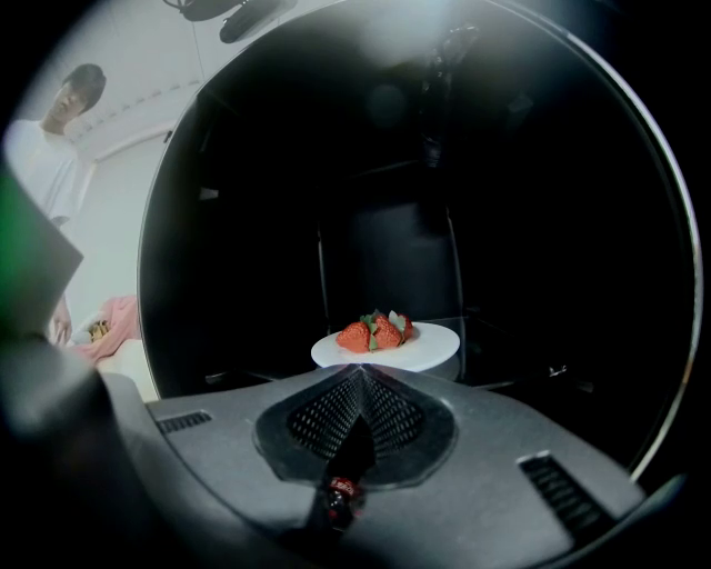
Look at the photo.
would the strawberry at pixel x=353, y=338 be more than 6.4 cm across
[A] No
[B] Yes
-> A
What's the depth to the plate?
[A] 15.3 cm
[B] 7.4 cm
-> A
